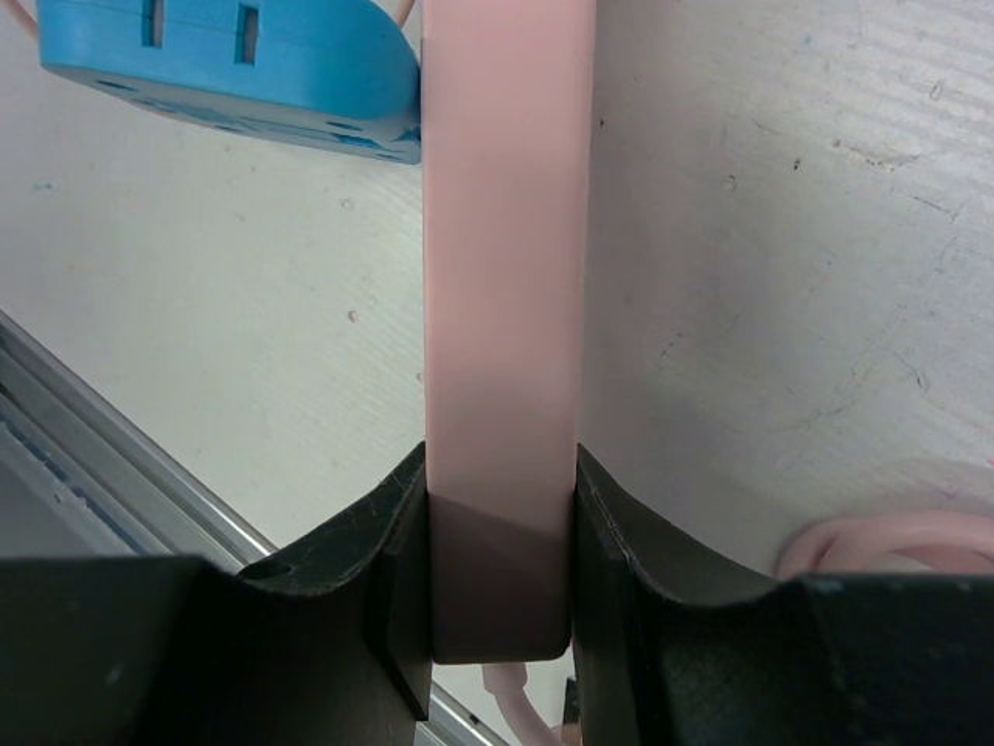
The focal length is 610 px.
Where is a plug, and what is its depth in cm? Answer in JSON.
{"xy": [233, 70], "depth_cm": 8.3}
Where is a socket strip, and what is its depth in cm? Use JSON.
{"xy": [500, 280], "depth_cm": 10.1}
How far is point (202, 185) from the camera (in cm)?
22.1
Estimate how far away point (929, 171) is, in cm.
12.0
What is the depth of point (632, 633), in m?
0.07
